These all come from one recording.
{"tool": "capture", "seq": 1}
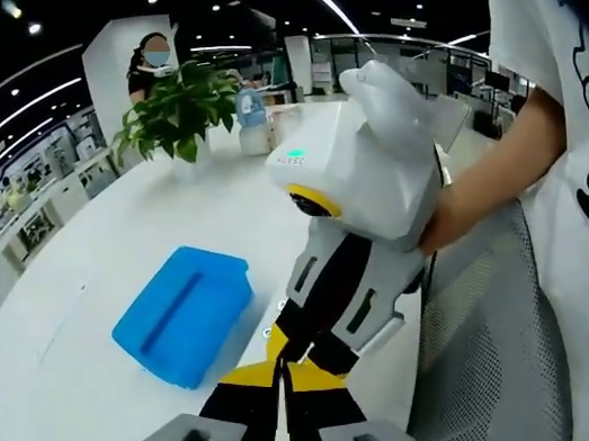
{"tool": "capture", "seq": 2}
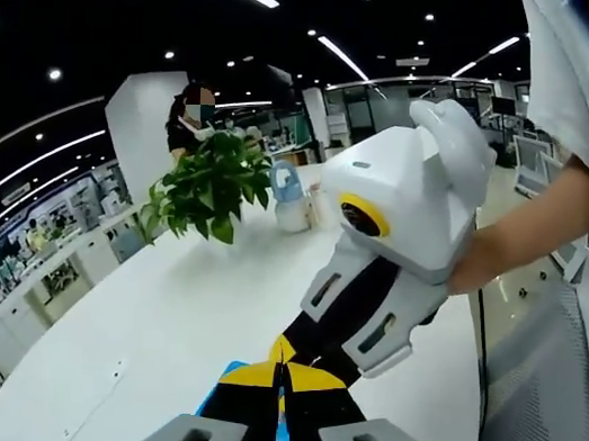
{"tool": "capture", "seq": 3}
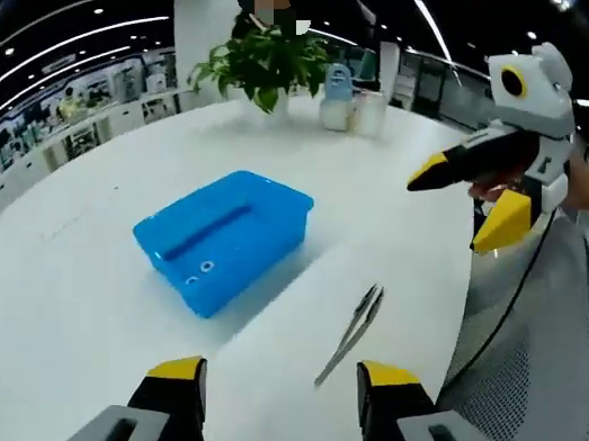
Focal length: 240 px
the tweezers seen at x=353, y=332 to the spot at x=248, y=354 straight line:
10 centimetres
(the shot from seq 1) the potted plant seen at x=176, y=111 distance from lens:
47 centimetres
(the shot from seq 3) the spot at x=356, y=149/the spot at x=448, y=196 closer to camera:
The spot at x=448, y=196
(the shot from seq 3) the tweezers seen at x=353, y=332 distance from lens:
19 centimetres
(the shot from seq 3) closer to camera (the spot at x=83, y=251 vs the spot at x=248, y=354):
The spot at x=248, y=354
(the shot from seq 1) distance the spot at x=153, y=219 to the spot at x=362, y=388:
54 centimetres
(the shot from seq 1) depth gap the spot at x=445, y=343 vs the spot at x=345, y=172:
11 centimetres
